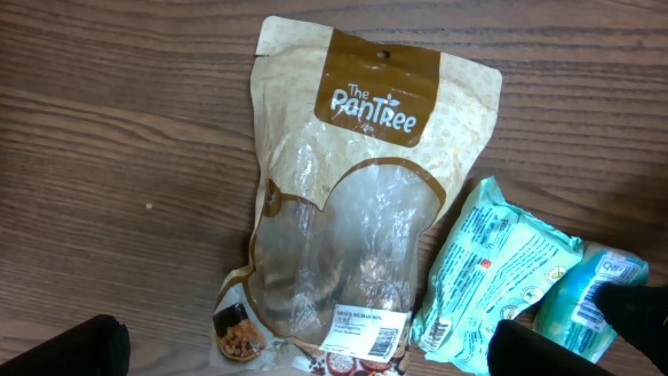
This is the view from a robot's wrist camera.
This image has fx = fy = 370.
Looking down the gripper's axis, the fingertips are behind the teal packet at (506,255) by 4.7 inches.
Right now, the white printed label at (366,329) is 5.8 inches from the gripper tips.
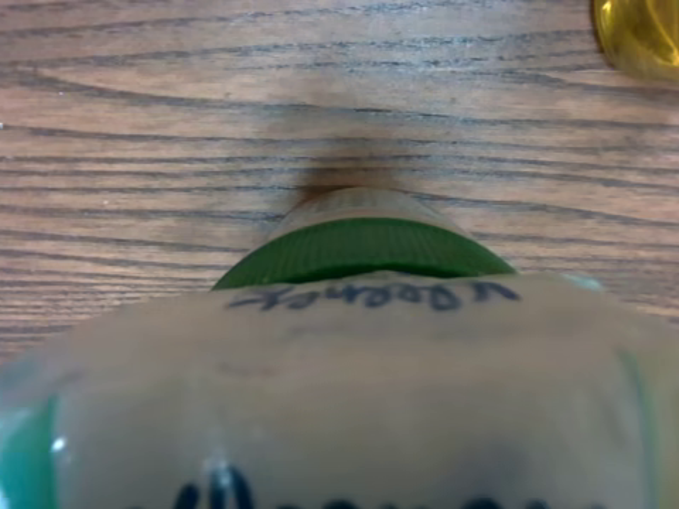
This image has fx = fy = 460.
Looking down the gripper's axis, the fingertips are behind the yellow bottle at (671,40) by 1.6 inches.
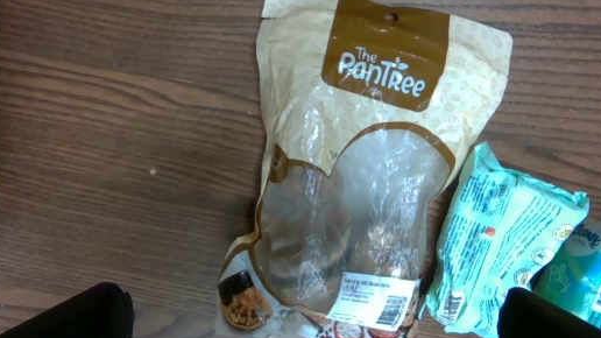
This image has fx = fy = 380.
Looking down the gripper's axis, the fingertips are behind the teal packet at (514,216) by 4.7 inches.
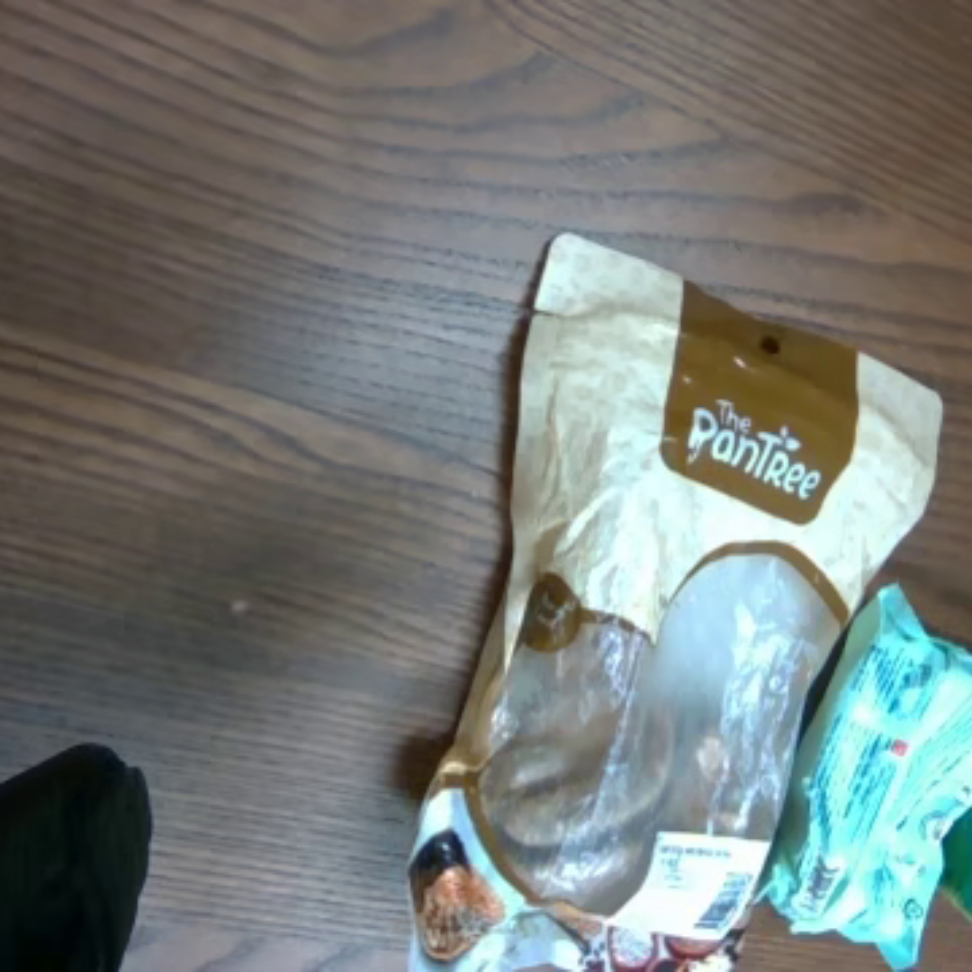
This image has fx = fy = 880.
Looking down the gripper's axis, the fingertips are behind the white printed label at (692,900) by 4.7 inches.
